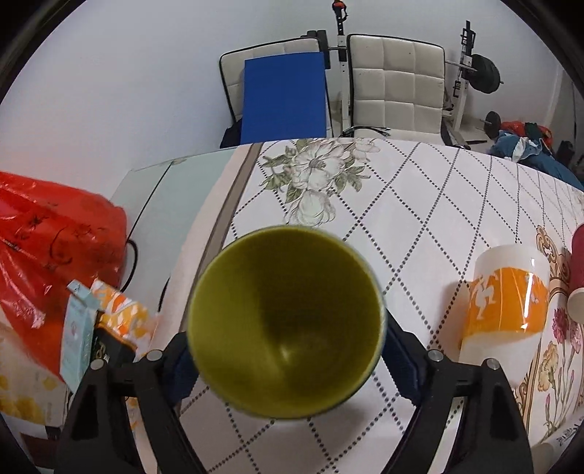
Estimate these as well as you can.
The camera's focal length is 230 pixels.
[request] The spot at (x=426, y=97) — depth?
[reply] 0.624 metres
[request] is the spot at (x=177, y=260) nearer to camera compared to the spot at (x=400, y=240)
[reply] No
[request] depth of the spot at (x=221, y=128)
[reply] 0.748 metres
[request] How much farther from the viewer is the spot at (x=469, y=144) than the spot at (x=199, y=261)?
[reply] 1.076 metres
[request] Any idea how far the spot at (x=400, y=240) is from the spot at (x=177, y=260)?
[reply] 0.225 metres
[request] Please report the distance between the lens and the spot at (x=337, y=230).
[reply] 0.206 metres
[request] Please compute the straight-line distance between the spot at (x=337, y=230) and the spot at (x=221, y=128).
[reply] 0.768 metres
